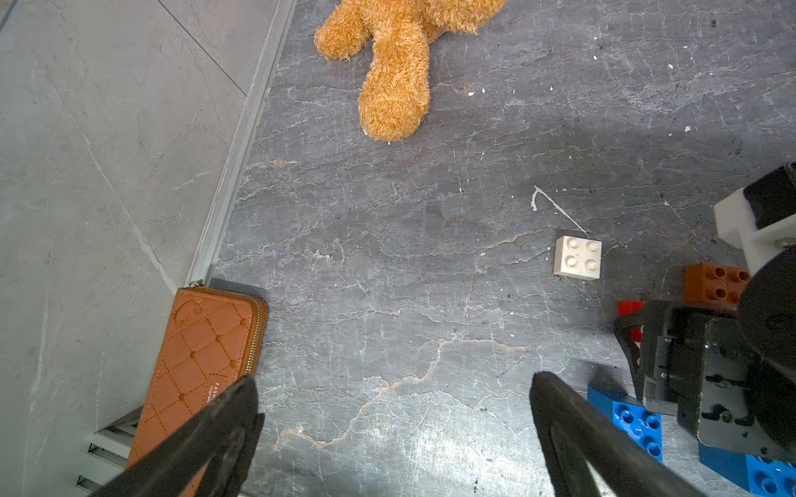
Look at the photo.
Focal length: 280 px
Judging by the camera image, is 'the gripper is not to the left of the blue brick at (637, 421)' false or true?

False

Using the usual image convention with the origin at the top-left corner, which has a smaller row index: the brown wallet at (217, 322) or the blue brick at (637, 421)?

The brown wallet

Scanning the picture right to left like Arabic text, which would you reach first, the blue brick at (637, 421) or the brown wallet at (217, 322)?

The blue brick

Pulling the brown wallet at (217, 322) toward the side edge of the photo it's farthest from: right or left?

Right

